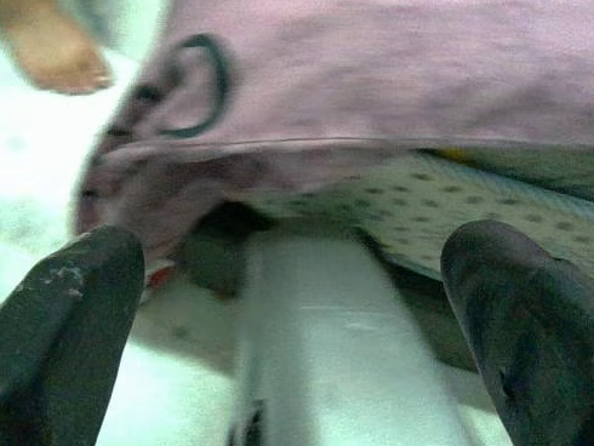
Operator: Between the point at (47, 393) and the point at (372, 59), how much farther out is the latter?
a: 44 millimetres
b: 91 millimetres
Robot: b
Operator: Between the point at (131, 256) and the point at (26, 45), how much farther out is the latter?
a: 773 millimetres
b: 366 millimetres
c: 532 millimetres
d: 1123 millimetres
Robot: c
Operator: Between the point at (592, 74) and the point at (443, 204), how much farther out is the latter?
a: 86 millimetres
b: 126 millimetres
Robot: b
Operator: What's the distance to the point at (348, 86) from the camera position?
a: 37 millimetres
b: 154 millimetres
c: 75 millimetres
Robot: b
